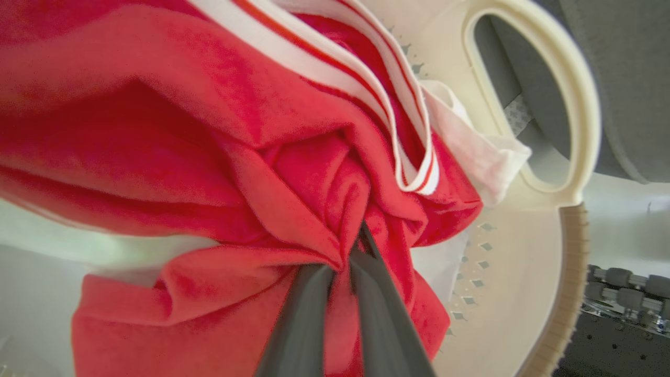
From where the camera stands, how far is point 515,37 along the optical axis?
0.807ft

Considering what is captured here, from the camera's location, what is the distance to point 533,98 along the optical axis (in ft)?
0.892

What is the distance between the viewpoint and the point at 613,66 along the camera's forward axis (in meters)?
0.190

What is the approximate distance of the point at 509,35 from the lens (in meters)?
0.252

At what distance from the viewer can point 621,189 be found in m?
0.417
